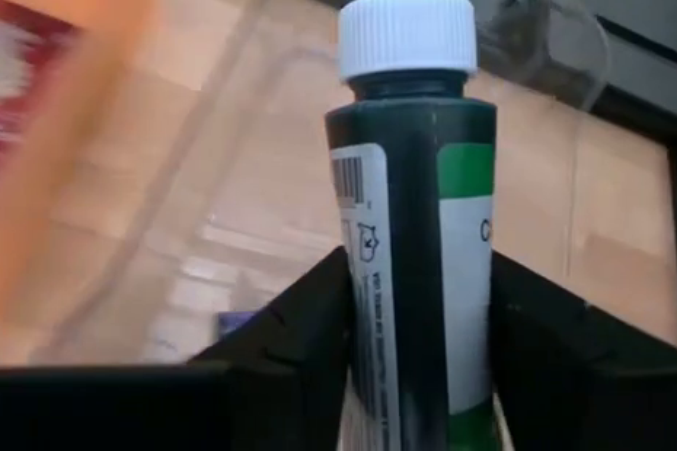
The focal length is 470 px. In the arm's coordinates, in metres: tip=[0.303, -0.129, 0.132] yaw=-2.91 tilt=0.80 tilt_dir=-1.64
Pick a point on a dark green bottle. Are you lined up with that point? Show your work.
Dark green bottle: pixel (412, 189)
Going straight down, the gripper lands at: (419, 266)
Error right in the picture ~ -0.015 m
Error up in the picture ~ 0.003 m
Picture right, in the arm's axes = (cos(yaw), sin(yaw)) = (cos(-2.91), sin(-2.91)) = (-0.973, -0.230)
Picture up, in the arm's axes = (-sin(yaw), cos(yaw)) = (0.230, -0.973)
Move = error right * picture right + error up * picture up = -0.015 * (-0.973, -0.230) + 0.003 * (0.230, -0.973) = (0.015, 0.001) m
New position = tip + move = (0.303, -0.129) + (0.015, 0.001) = (0.318, -0.128) m
Length of the move = sqrt(0.015**2 + 0.001**2) = 0.015 m
Lined up (within 0.02 m)? 0.015 < 0.02, so yes
